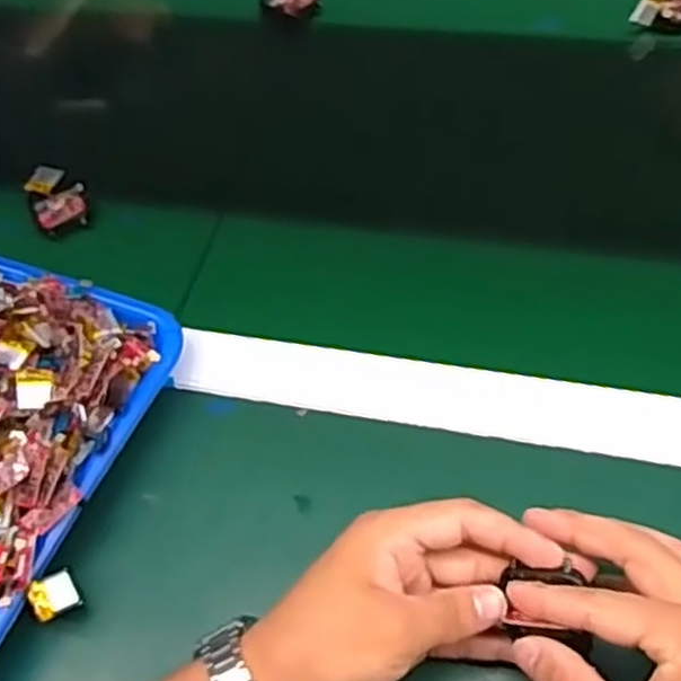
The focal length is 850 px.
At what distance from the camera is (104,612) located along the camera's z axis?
16.55 inches

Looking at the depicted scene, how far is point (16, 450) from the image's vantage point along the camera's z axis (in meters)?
0.427

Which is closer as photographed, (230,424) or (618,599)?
(618,599)

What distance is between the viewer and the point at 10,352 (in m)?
0.478

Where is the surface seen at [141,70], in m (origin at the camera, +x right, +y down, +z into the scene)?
(-0.294, -0.397, 1.318)

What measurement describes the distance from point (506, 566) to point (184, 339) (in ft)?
0.790

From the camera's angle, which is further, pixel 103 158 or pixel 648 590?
pixel 103 158

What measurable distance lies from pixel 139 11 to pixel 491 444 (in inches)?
39.42

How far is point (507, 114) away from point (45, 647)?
62.7 centimetres

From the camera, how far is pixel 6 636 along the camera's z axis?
1.312 ft

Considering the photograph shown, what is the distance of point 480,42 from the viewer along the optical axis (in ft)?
2.559

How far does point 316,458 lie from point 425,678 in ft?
0.428

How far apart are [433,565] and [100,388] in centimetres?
20.2

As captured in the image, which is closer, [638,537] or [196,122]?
[638,537]

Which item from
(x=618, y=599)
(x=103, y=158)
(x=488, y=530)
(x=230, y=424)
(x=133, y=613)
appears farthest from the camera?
(x=103, y=158)

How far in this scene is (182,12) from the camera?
4.184ft

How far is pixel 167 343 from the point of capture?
0.478 meters

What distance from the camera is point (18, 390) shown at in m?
0.464

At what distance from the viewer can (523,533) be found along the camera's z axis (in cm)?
34.2

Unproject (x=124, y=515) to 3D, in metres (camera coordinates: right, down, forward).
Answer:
(-0.112, 0.093, 0.443)

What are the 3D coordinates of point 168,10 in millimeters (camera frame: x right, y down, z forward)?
(-241, -461, 1258)

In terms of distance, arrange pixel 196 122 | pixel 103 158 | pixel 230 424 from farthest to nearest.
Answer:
pixel 196 122
pixel 103 158
pixel 230 424

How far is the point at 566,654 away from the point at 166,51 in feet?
3.884
